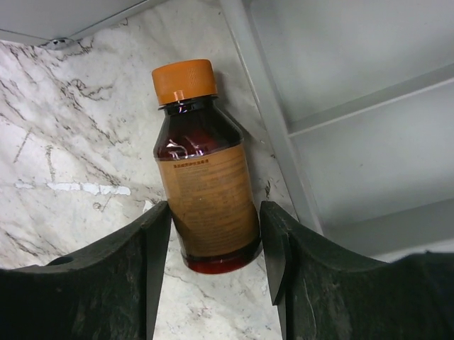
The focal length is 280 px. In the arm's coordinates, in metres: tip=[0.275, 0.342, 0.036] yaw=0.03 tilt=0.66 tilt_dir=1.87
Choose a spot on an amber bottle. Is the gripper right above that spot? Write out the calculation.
Amber bottle: at (199, 151)
Going straight down, the gripper lands at: (215, 205)
Offset right in the picture ≈ 0.000 m
Offset up in the picture ≈ 0.033 m
Picture right, in the arm's axes = (cos(yaw), sin(yaw)) = (cos(0.03), sin(0.03)) = (1.000, 0.030)
Picture up, in the arm's axes = (-sin(yaw), cos(yaw)) = (-0.030, 1.000)
Move = offset right * picture right + offset up * picture up = 0.000 * (1.000, 0.030) + 0.033 * (-0.030, 1.000) = (-0.001, 0.033) m
Goal = tip + move = (0.275, 0.342) + (-0.001, 0.033) = (0.274, 0.375) m
Length of the move = sqrt((-0.001)^2 + 0.033^2) = 0.033 m
Lined up (within 0.02 m)? 0.033 >= 0.02, so no
